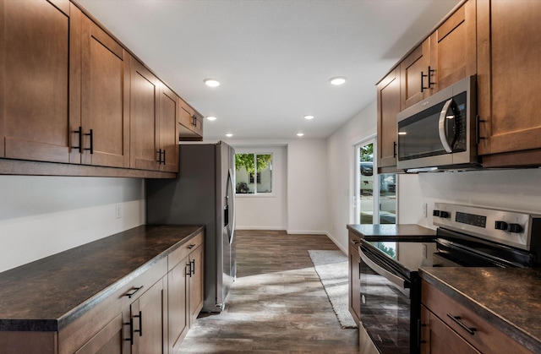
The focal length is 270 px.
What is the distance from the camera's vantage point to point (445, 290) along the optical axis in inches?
43.3

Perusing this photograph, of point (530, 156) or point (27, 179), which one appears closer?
point (530, 156)

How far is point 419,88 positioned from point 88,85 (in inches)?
77.9

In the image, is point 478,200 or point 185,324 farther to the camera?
point 185,324

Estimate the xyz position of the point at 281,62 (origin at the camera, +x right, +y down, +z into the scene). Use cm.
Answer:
(10, -99, 236)

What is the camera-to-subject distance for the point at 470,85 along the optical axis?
1296 millimetres

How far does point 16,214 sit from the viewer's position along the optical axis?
1426 mm

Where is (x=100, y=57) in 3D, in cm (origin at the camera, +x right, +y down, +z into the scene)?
(-98, -69, 158)

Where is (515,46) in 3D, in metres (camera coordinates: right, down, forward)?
(0.98, -0.53, 1.10)

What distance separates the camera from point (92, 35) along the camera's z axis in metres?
1.51

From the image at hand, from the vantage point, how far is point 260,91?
316 centimetres

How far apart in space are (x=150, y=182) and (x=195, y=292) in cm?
119

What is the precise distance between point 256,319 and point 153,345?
49.9 inches

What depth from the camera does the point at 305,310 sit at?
2.87 m

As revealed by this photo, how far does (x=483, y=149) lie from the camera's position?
125 centimetres

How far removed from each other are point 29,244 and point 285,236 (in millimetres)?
5413

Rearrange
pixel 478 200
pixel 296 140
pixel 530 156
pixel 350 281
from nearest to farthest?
pixel 530 156, pixel 478 200, pixel 350 281, pixel 296 140

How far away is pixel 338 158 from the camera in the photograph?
221 inches

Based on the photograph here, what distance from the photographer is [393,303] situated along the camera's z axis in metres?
1.52

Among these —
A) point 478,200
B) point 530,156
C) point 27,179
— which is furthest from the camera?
point 478,200

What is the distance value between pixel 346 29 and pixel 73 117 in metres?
1.71

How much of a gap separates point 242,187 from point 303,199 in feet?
5.60

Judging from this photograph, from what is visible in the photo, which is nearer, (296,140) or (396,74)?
(396,74)
